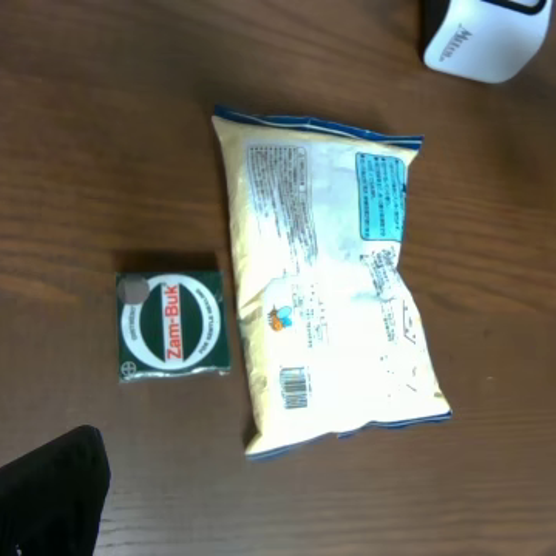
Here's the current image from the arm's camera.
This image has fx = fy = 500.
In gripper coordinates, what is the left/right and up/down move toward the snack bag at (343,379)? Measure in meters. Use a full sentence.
Aligning the claw with the snack bag at (343,379) in the gripper's own frame takes 0.001 meters to the right and 0.117 meters down.
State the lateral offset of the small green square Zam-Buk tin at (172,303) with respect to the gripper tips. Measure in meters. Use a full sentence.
To be in line with the small green square Zam-Buk tin at (172,303), the fingertips should slide 0.100 meters to the left.
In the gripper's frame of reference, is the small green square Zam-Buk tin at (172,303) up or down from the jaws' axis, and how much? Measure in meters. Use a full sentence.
The up/down offset of the small green square Zam-Buk tin at (172,303) from the tool axis, in the end effector's frame, is 0.071 meters down.
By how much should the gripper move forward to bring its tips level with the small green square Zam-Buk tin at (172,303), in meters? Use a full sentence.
The forward distance from the fingertips along the gripper's pointing direction to the small green square Zam-Buk tin at (172,303) is 0.188 meters.
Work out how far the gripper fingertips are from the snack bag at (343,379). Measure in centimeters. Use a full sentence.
The distance separating the snack bag at (343,379) from the fingertips is 21.2 centimeters.
